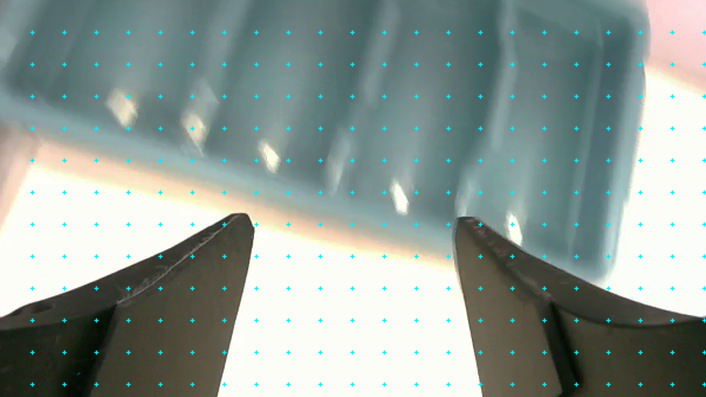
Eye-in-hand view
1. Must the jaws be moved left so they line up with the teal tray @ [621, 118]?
Nope
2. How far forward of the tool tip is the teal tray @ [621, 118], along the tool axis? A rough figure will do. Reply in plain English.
Around 0.23 meters forward.
